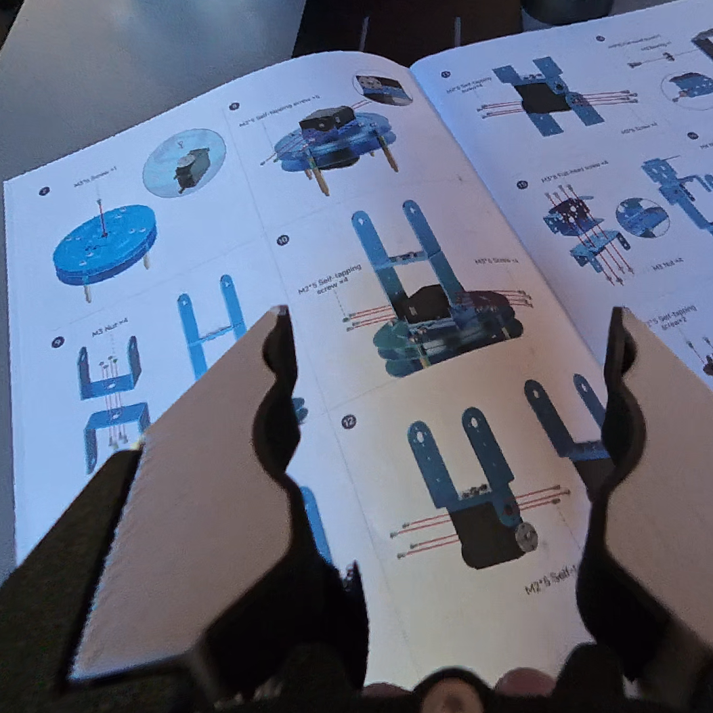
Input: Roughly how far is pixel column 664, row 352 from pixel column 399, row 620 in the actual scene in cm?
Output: 10.4
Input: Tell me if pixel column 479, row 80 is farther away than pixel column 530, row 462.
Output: Yes
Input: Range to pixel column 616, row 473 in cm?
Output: 8.7
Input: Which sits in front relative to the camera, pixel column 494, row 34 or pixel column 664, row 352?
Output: pixel column 664, row 352
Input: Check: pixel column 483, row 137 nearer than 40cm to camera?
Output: Yes
